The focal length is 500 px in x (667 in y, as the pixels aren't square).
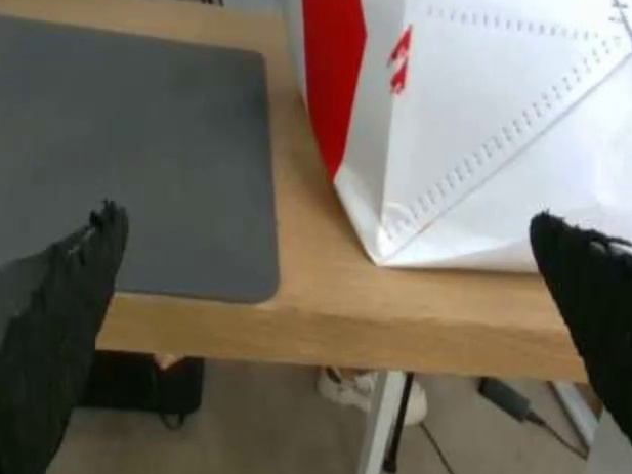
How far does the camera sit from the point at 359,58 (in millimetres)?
246

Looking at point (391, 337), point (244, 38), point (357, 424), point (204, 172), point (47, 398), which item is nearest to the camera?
point (47, 398)

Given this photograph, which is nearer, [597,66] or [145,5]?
[597,66]

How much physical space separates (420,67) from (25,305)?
18.7cm

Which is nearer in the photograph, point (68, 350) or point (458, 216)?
point (68, 350)

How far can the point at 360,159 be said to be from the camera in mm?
253

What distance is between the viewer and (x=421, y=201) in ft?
0.791

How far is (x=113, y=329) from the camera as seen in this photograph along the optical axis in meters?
0.200

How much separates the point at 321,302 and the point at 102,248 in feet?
0.406

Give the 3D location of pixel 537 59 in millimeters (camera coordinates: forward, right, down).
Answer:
(226, 99, -60)

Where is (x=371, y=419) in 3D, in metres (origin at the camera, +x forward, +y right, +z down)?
(1.156, 0.125, 0.315)

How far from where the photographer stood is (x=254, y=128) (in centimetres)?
38.0

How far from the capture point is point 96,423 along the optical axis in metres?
1.188

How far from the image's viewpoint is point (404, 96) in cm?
23.1

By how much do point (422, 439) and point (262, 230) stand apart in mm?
1239

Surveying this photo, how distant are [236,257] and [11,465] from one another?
0.164m

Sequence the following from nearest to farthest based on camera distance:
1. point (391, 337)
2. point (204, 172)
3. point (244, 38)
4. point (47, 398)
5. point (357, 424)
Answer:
point (47, 398), point (391, 337), point (204, 172), point (244, 38), point (357, 424)

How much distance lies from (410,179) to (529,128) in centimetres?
5.7

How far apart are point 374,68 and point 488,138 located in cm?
5.9

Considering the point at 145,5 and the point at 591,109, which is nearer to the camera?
the point at 591,109

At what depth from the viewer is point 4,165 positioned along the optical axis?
0.910 feet

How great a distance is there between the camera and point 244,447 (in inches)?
48.48

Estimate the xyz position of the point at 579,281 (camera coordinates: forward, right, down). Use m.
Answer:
(0.112, 0.058, 0.007)
